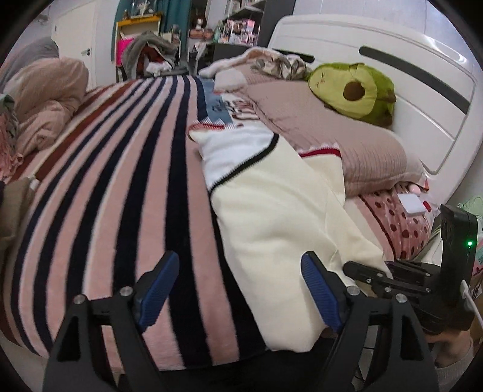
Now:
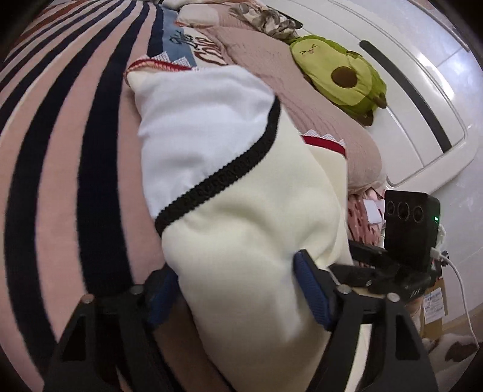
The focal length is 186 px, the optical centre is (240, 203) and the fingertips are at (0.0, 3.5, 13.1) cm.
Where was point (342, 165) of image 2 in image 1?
[336, 162]
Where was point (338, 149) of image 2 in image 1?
[331, 152]
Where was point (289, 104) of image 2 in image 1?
[303, 133]
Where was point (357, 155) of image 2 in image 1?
[369, 154]
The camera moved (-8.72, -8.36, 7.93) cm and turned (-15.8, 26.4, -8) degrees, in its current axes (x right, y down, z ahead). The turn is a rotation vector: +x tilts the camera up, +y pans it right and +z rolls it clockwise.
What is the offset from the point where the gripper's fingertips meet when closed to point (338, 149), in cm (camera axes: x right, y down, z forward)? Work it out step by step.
Match in image 1: (331, 152)
Lens distortion: large, but it mostly cancels out here
With the camera's turn undone = (331, 152) rotated by (15.8, -26.4, 8) degrees = (253, 108)
Shift in x = 253 − 338 = -85 px
Pixels from centre = 253 − 240 = 13 px
Depth = (focal length × move right − pixels from centre × move ahead) / shift = (186 × (-8.72) − 13 × 7.93) / (-85) = (-1621.92 − 103.09) / (-85) = -1725.01 / (-85) = 20.3 cm
Right of the camera ≈ 12.4 cm
Down from the camera ≈ -6.8 cm
Offset = (right, down, depth) − fingertips = (12.4, -6.8, 20.3) − (0.0, 3.5, 13.1) = (12.4, -10.3, 7.2) cm
Would closing now pinch that exact spot? no
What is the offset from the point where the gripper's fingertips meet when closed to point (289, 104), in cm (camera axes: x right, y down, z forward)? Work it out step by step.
Match in image 1: (303, 133)
Lens distortion: large, but it mostly cancels out here
With the camera's turn undone = (303, 133) rotated by (15.8, -26.4, 8) degrees = (231, 77)
Shift in x = 231 − 289 = -58 px
Pixels from centre = 231 − 240 = -9 px
Depth = (focal length × move right − pixels from centre × move ahead) / shift = (186 × (-8.72) − (-9) × 7.93) / (-58) = (-1621.92 − (-71.37)) / (-58) = -1550.55 / (-58) = 26.7 cm
Right of the camera ≈ 8.2 cm
Down from the camera ≈ -16.4 cm
Offset = (right, down, depth) − fingertips = (8.2, -16.4, 26.7) − (0.0, 3.5, 13.1) = (8.2, -19.9, 13.6) cm
Would closing now pinch that exact spot? no
